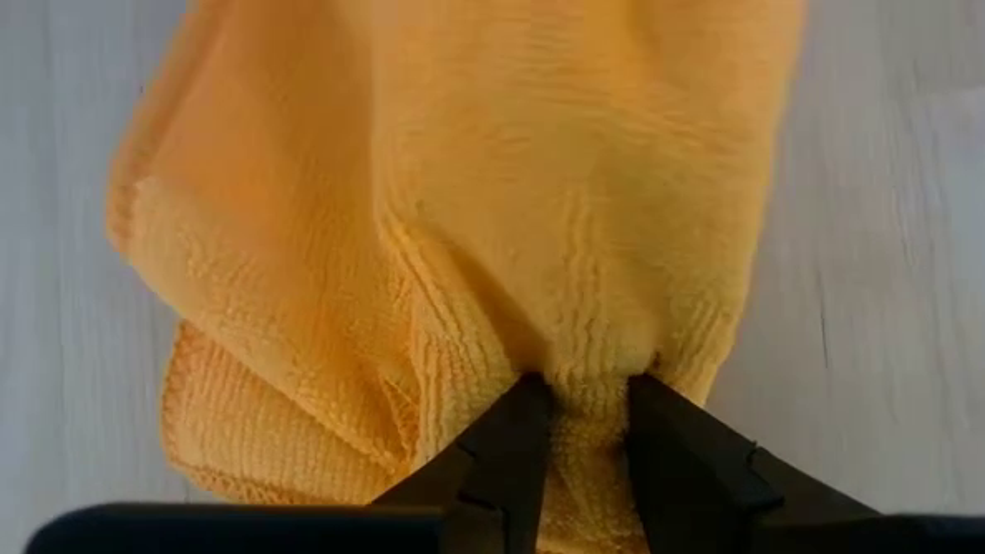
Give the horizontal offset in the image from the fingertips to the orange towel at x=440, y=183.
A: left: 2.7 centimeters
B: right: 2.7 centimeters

A

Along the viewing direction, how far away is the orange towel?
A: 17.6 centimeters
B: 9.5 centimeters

B

